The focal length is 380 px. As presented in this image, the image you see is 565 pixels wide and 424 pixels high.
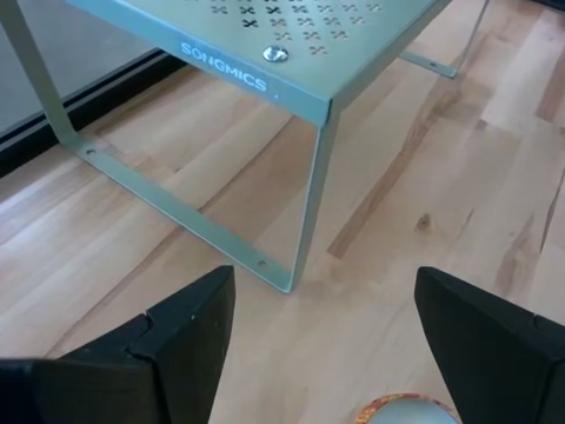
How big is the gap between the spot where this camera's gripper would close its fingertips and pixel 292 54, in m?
0.083

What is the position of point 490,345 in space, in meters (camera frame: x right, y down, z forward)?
(0.040, 0.026, 0.072)

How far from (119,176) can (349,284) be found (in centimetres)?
19.0

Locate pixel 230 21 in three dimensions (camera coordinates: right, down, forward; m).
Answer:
(-0.021, -0.075, 0.150)

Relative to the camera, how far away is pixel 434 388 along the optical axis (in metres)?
0.217

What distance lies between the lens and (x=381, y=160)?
0.326m

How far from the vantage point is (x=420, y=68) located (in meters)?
0.413

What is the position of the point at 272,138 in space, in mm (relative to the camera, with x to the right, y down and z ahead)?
(-9, -64, 333)

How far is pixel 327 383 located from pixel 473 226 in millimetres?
166

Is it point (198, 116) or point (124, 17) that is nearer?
point (124, 17)

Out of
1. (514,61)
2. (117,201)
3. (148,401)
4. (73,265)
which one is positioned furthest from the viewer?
(514,61)

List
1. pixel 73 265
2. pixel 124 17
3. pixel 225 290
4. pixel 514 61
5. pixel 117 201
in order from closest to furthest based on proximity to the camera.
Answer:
pixel 225 290, pixel 124 17, pixel 73 265, pixel 117 201, pixel 514 61

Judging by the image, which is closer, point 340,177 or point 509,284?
point 509,284

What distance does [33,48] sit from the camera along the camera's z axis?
0.255 m

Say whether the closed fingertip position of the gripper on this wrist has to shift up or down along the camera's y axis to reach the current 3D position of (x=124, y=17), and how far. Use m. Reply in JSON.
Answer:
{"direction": "up", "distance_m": 0.099}

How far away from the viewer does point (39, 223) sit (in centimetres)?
26.7

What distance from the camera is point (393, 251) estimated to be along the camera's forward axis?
0.271m

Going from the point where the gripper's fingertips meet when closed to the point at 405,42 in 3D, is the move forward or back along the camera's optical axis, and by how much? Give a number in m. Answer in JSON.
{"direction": "forward", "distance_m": 0.053}

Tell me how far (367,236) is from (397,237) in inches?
0.88

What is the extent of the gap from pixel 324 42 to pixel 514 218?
0.236 metres

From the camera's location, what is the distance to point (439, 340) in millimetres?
92

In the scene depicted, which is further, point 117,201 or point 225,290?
point 117,201

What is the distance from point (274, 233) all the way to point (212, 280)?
180 mm

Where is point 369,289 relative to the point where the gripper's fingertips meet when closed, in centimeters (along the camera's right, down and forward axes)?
(4.5, 3.1, 14.3)

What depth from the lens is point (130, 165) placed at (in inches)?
11.97

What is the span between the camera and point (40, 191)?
28.3 centimetres

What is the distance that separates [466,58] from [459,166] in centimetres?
18.5
